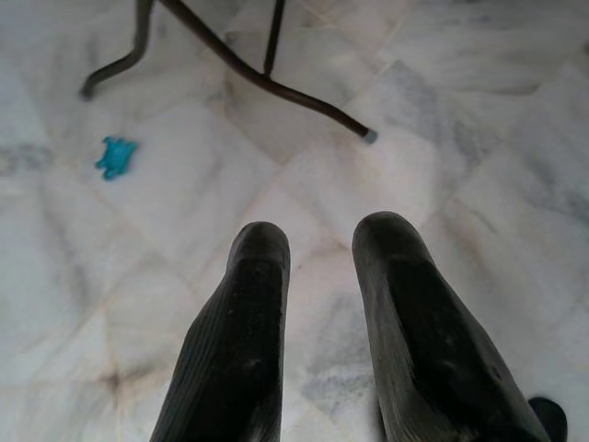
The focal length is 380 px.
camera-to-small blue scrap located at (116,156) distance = 772 mm.
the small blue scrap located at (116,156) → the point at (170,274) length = 281 mm.
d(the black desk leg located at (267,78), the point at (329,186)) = 226 mm.
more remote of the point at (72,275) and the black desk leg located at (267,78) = The point at (72,275).
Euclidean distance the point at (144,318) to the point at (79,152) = 399 mm.
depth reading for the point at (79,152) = 810 mm.
